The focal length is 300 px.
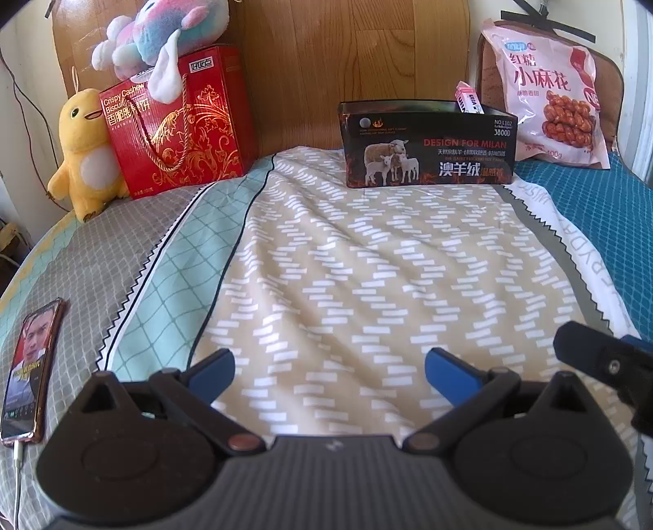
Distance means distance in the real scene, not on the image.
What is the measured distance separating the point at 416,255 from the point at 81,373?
27.6cm

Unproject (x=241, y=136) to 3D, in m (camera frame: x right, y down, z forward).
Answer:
(-0.131, -0.202, 0.380)

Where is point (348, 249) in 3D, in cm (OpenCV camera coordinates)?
(1.1, -2.3, 23.0)

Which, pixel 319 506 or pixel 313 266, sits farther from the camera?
pixel 313 266

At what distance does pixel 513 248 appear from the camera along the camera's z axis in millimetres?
215

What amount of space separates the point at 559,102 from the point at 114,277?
1.971 feet

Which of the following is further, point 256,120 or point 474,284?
point 256,120

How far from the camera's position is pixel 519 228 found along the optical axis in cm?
23.7

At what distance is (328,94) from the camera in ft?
1.366

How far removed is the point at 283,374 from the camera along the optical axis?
0.521ft

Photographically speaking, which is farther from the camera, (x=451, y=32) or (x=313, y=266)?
(x=451, y=32)

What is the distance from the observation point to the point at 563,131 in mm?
305

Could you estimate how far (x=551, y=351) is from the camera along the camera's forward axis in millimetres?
147

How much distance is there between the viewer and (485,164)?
29.4cm

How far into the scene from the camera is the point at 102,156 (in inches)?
13.54

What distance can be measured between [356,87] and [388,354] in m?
0.422

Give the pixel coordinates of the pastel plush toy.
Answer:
(157, 34)

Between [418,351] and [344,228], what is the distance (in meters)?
0.134
